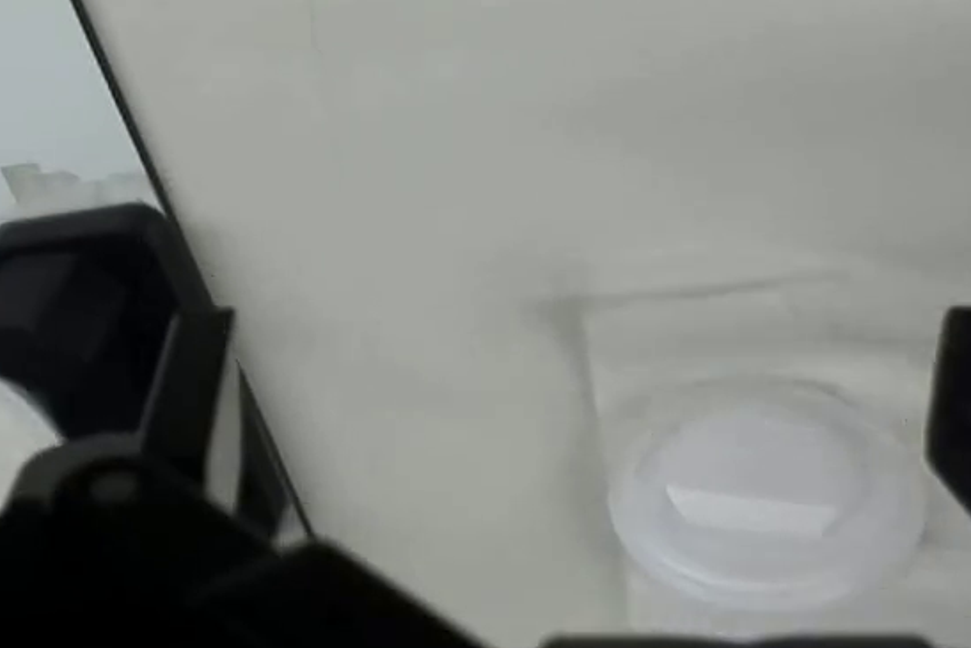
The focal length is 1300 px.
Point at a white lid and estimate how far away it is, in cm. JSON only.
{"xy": [769, 482], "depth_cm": 41.5}
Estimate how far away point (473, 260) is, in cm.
39.4
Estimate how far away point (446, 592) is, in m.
0.48
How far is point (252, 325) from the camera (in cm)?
42.5
